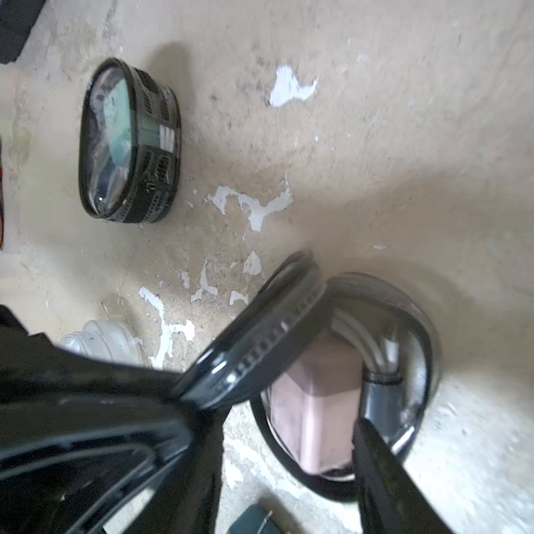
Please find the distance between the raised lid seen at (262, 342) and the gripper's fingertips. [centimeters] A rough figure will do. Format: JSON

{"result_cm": 4}

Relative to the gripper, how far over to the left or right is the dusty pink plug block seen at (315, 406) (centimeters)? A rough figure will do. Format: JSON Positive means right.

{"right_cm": 1}

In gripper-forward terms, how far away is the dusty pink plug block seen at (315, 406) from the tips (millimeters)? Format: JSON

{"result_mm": 20}

